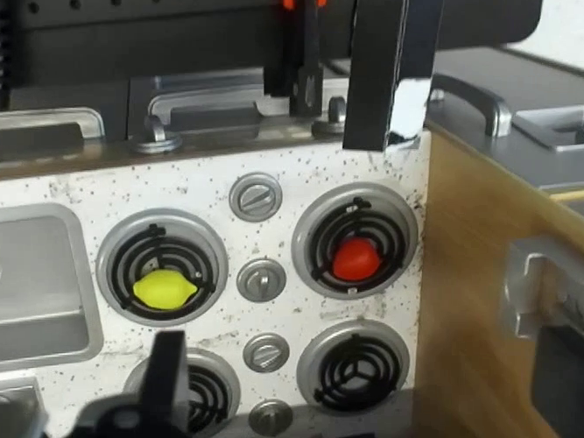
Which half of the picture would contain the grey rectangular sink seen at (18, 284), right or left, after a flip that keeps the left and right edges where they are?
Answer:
left
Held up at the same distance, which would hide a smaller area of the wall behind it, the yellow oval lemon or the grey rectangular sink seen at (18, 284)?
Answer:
the yellow oval lemon
